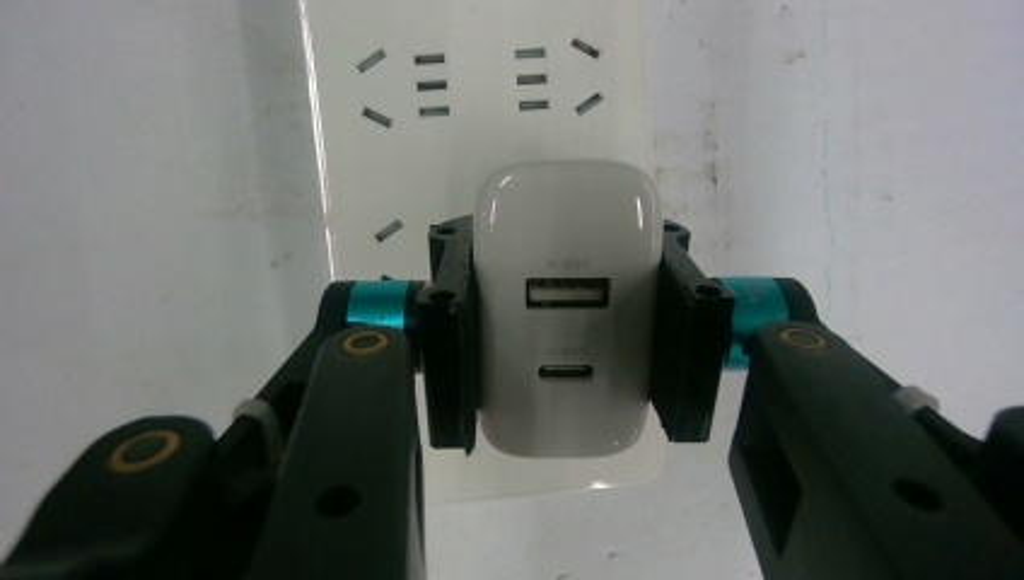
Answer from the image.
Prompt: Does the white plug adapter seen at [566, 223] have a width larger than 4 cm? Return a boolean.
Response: false

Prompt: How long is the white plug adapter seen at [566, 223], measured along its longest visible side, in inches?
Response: The true length of the white plug adapter seen at [566, 223], not its pixel size, is 2.0 in.

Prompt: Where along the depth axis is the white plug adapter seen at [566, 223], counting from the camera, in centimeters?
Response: The distance from the camera to the white plug adapter seen at [566, 223] is 8.5 cm.

